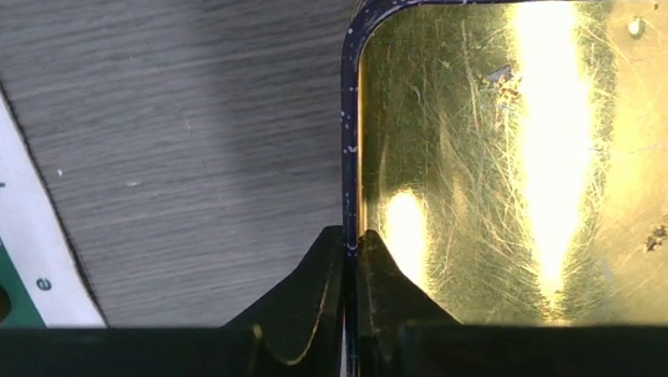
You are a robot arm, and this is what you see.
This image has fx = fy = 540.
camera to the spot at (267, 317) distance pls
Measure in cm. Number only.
8.6

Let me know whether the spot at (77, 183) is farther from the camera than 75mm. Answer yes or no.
yes

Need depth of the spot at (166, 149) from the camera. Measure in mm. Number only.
162

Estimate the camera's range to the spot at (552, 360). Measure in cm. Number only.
3.2

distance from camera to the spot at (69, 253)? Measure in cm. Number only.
17.5

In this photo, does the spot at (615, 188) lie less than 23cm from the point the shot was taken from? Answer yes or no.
yes

